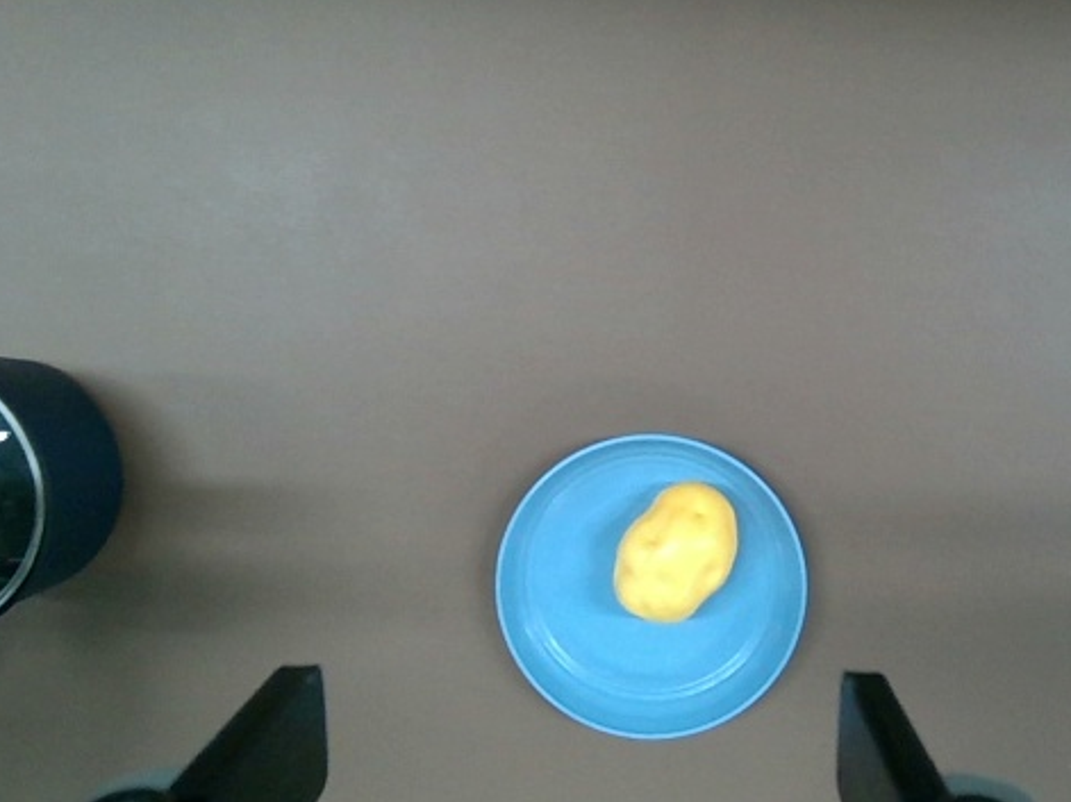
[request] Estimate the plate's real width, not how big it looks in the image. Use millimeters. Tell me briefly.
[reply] 199 millimetres wide.
